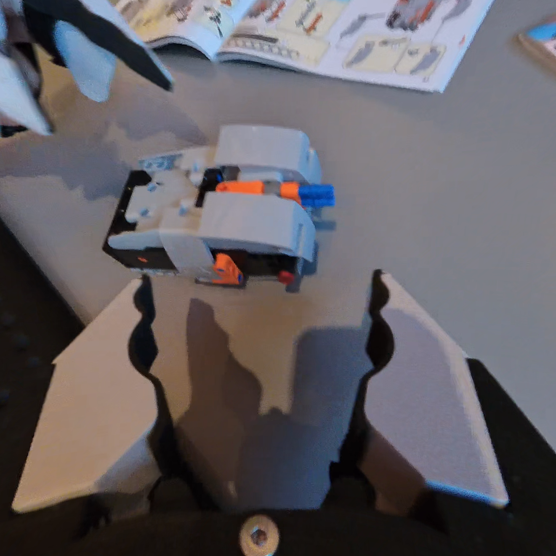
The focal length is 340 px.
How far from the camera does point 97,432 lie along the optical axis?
0.066 m

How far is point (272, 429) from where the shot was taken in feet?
0.521

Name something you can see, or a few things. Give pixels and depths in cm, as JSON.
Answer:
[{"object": "model", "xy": [224, 212], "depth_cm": 15.3}, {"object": "open instruction booklet", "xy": [320, 15], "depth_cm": 27.4}]

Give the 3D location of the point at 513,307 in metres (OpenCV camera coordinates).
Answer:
(0.106, 0.014, 0.157)

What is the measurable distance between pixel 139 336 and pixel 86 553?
57 mm

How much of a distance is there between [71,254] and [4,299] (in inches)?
2.05

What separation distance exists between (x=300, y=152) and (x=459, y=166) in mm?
93

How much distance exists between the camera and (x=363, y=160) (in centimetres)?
21.4

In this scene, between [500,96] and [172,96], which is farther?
[172,96]

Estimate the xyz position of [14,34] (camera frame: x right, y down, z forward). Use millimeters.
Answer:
(-166, -151, 218)

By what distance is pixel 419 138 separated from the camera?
0.688 feet

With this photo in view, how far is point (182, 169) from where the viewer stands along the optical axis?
0.185 m

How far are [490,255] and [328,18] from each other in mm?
219

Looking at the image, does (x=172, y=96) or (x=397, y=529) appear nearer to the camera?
(x=397, y=529)

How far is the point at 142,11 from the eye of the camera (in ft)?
1.182

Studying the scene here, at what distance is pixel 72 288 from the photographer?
0.230m

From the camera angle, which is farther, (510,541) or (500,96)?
(500,96)

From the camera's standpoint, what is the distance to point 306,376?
166 millimetres
